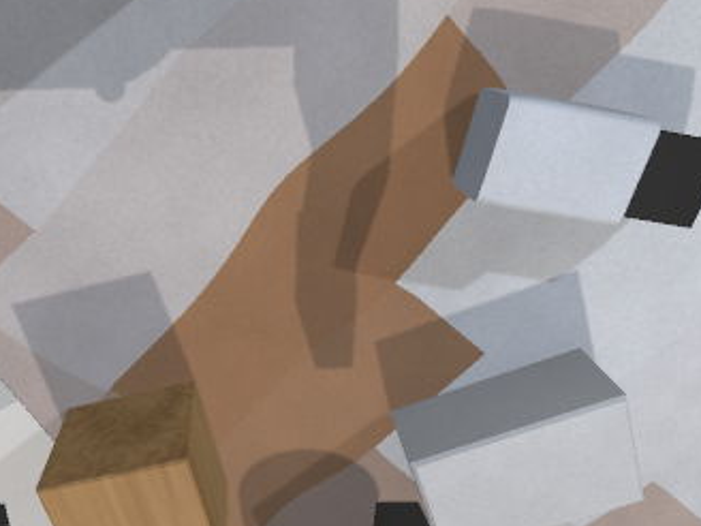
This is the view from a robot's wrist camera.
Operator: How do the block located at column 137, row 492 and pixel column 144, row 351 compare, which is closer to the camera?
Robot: block located at column 137, row 492
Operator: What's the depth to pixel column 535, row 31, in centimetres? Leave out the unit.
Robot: 13.1
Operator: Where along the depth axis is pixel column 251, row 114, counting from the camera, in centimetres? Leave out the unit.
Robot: 12.7
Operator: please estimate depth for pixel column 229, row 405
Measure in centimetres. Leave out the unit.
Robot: 14.7
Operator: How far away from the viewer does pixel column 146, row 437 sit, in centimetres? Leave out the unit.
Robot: 12.5
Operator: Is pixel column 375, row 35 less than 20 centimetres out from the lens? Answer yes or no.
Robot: Yes
